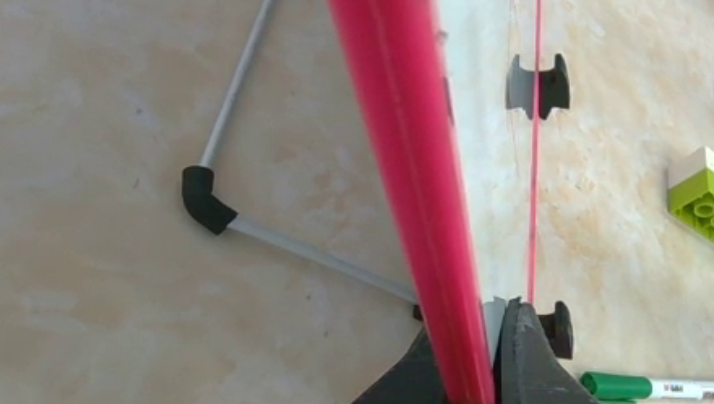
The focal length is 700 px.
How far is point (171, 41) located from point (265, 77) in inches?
1.50

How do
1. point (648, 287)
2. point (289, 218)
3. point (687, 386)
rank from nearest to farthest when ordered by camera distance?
point (289, 218), point (687, 386), point (648, 287)

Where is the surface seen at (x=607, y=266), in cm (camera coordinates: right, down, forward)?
(13.6, 3.5, 36.3)

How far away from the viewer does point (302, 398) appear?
9.79 inches

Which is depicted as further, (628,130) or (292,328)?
(628,130)

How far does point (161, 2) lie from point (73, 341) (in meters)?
0.142

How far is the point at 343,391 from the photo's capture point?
257 mm

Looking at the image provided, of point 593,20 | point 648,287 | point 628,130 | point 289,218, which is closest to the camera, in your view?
point 289,218

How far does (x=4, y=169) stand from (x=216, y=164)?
68 mm

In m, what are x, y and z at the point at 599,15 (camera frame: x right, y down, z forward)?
(0.173, -0.134, 0.483)

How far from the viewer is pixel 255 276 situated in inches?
10.32

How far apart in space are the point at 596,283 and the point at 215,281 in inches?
7.91

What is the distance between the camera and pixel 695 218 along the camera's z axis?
423 millimetres

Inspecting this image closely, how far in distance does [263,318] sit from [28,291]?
7.2 centimetres

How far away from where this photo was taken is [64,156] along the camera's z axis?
0.250 meters

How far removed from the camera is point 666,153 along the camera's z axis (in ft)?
1.466

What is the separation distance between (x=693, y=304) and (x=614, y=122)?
12.5 centimetres

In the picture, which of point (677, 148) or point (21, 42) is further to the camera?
point (677, 148)

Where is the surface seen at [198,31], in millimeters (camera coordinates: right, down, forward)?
(-62, -68, 301)

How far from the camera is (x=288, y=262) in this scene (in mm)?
271

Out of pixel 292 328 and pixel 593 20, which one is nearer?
pixel 292 328

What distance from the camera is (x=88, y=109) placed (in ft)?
0.857

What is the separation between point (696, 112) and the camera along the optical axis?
497 mm
